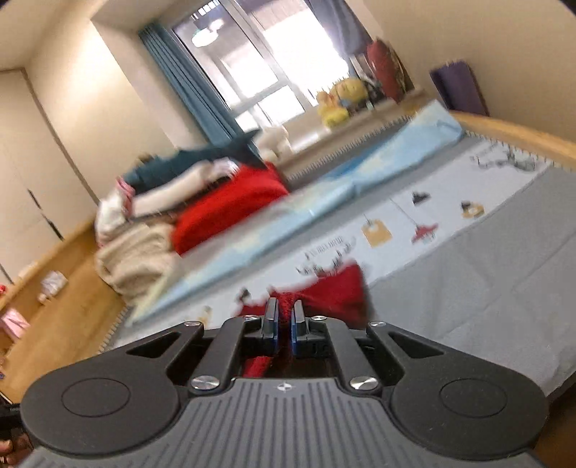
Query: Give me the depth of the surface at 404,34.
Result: Roughly 1117 millimetres
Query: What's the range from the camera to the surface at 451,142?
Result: Roughly 817 millimetres
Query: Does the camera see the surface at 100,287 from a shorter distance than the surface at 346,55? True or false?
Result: True
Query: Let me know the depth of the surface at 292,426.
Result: Roughly 44 millimetres
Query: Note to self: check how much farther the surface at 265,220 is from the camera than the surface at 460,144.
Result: Roughly 380 millimetres
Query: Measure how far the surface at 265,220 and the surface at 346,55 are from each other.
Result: Roughly 1509 millimetres
